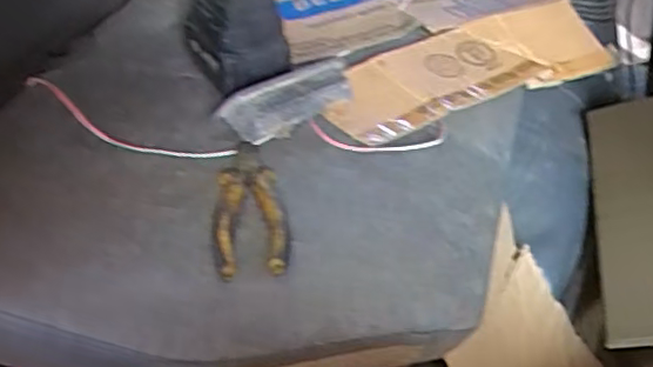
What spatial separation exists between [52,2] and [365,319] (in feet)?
1.68

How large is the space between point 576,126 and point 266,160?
561 millimetres

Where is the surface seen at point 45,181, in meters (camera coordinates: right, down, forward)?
(-0.236, -0.001, 0.549)

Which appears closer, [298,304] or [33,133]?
[298,304]

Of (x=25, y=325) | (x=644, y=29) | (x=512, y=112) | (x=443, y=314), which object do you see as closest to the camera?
(x=25, y=325)

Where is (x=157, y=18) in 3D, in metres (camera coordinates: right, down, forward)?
(-0.216, -0.211, 0.838)

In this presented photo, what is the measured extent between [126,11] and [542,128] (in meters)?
0.60

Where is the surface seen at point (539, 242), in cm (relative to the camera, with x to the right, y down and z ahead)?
(27.0, 7.5, 82.9)

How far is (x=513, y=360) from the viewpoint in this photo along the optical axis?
0.75 m

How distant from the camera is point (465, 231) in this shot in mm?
566

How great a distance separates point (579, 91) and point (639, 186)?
0.989 ft

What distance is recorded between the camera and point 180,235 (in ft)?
1.63

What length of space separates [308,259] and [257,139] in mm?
150

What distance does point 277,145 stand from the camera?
601 millimetres

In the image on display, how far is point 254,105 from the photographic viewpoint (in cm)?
59.9

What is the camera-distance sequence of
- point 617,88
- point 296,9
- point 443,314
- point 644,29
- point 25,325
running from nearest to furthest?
point 25,325 → point 443,314 → point 296,9 → point 617,88 → point 644,29

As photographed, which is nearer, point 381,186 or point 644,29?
point 381,186

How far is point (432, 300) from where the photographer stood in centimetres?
48.6

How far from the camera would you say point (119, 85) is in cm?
69.5

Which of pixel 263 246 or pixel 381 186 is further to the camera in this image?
pixel 381 186

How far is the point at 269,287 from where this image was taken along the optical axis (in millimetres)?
466

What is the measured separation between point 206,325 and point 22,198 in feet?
0.66

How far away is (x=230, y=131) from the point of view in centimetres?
60.8
